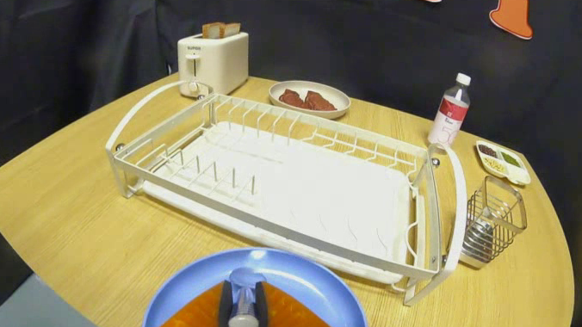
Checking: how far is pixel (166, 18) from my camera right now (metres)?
~0.78 m
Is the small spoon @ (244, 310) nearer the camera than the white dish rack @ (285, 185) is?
yes
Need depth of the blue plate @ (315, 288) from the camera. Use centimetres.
~24 cm
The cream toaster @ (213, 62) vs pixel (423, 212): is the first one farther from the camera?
yes
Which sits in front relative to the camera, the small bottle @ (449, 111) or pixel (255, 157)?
pixel (255, 157)
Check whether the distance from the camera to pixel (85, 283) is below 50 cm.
yes
